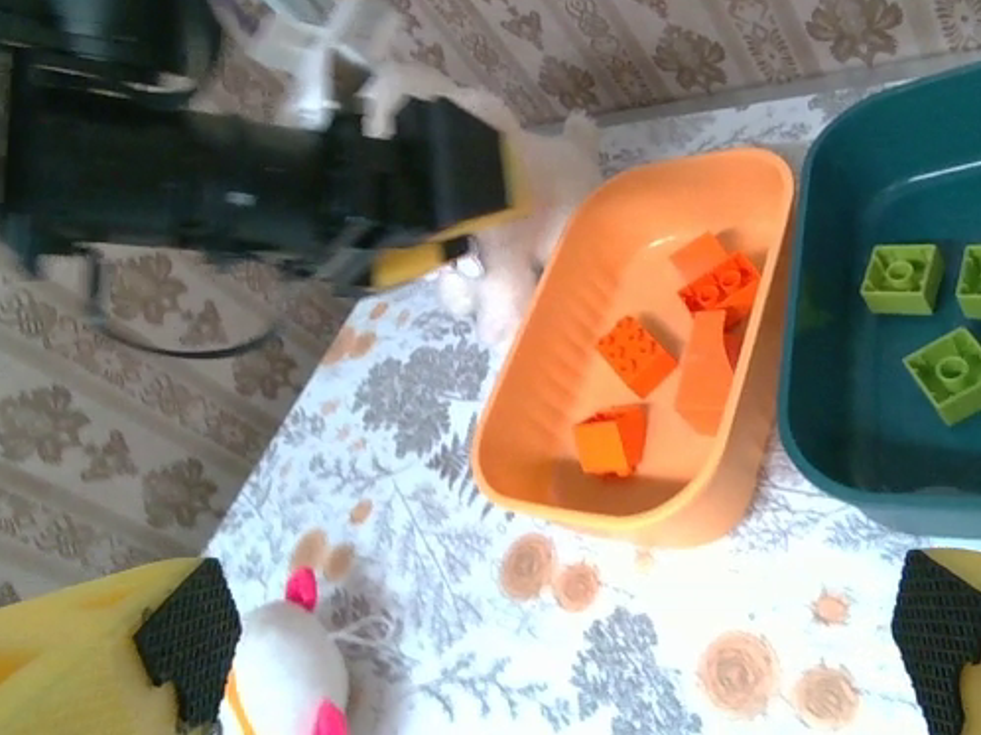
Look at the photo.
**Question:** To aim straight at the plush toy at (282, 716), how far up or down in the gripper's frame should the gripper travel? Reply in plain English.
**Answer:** It's 0.308 m down.

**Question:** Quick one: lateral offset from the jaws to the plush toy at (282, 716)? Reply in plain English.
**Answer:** I'd say 0.148 m to the left.

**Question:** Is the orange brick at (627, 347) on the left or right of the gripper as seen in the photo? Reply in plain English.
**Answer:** Easy: right.

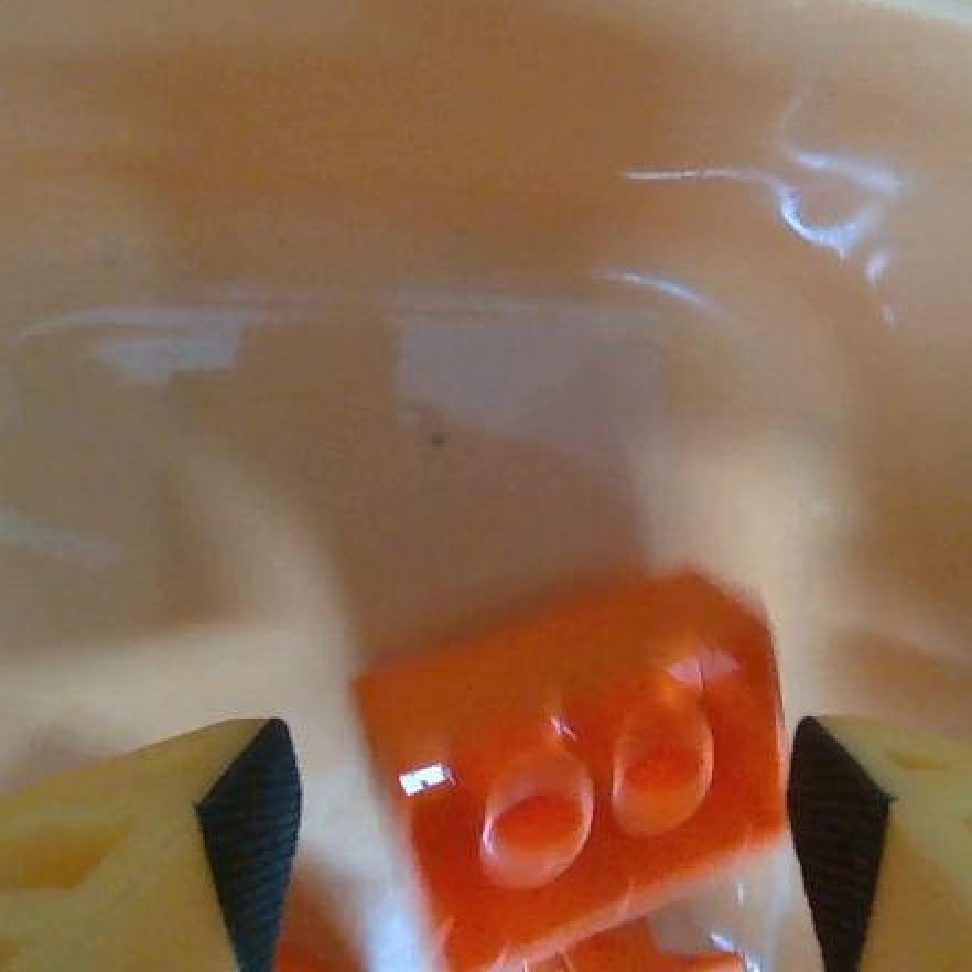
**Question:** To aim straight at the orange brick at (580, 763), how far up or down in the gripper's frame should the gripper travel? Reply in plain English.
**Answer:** It's 0.003 m down.

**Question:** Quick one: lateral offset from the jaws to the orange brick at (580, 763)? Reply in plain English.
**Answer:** I'd say 0.004 m to the right.

